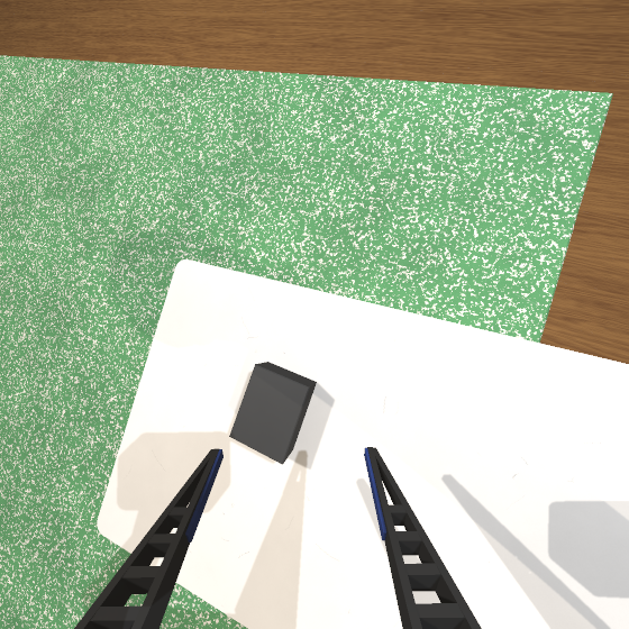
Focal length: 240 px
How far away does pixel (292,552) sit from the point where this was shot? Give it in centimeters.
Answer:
Around 18.4cm
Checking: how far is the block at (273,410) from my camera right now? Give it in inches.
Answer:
Around 6.8in
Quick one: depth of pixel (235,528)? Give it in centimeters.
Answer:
Around 19.6cm
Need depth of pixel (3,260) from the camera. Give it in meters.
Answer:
Around 0.295m
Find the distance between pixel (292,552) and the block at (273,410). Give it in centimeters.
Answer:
Around 11.3cm
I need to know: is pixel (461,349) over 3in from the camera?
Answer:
Yes
